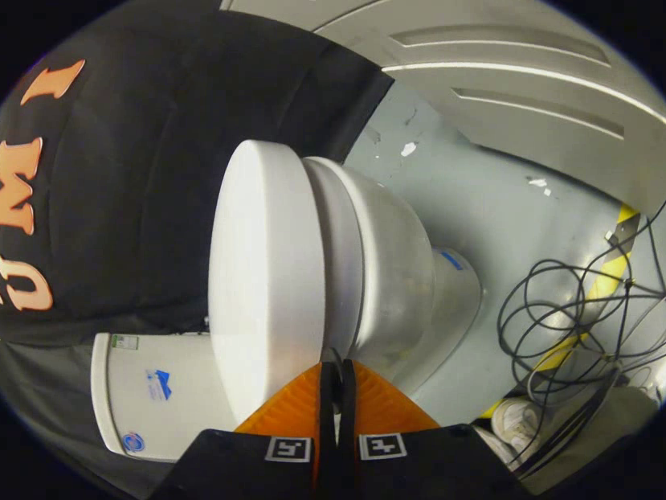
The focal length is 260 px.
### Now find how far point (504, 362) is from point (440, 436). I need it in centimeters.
56.6

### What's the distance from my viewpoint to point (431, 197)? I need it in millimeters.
649

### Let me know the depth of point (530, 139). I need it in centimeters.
30.7

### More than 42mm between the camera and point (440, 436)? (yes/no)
Yes.

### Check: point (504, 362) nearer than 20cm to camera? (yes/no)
No.

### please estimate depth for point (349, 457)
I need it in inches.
2.3

